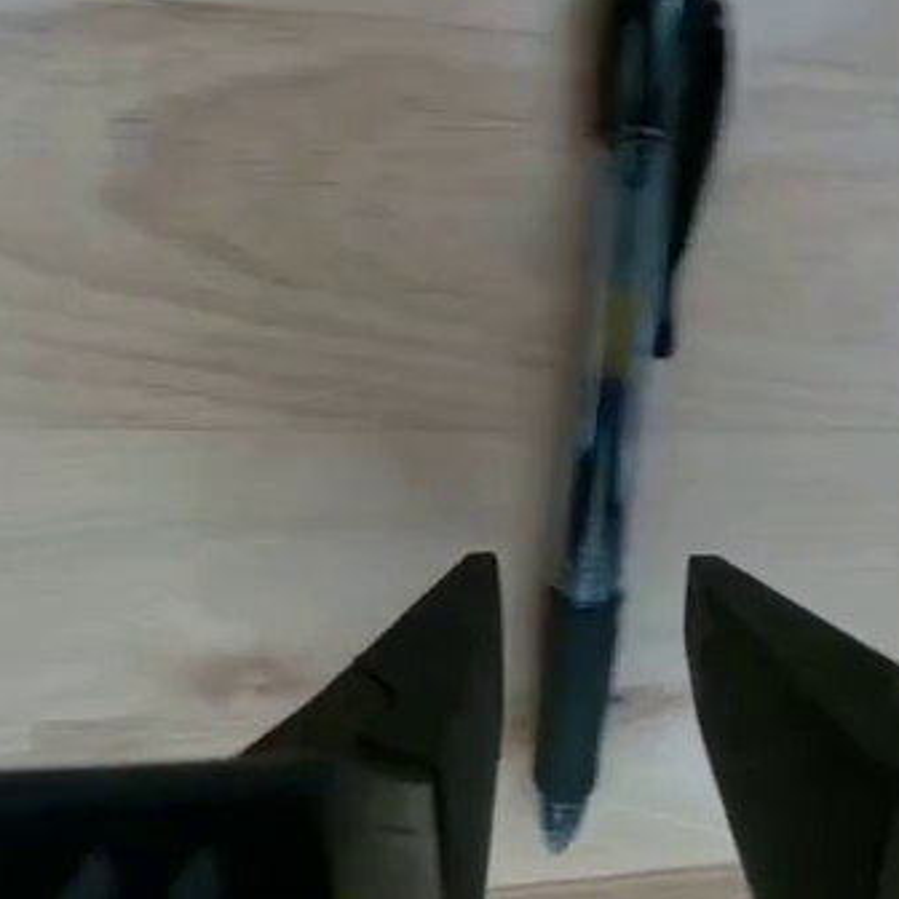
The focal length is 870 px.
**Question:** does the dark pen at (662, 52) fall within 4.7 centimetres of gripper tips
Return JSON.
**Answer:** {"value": false}

